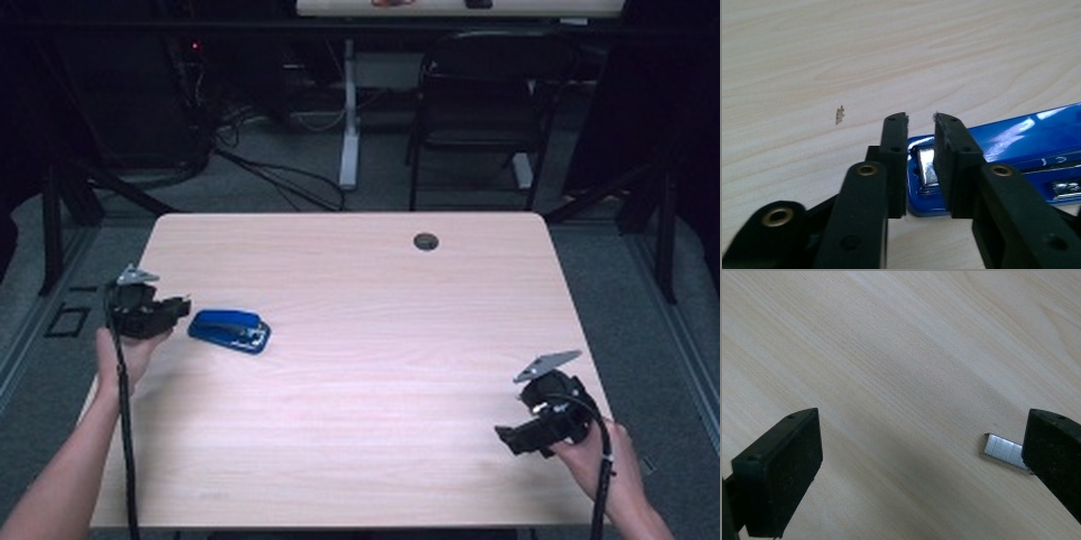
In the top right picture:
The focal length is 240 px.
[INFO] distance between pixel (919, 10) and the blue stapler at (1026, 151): 185 millimetres
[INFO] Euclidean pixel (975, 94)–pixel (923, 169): 88 millimetres
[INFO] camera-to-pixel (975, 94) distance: 189 millimetres
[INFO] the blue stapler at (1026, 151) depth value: 105 millimetres
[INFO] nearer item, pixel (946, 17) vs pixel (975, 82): Pixel (975, 82)
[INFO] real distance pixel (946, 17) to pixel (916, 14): 28 millimetres
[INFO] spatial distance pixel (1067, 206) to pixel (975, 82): 108 millimetres
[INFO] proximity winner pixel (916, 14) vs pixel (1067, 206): Pixel (1067, 206)
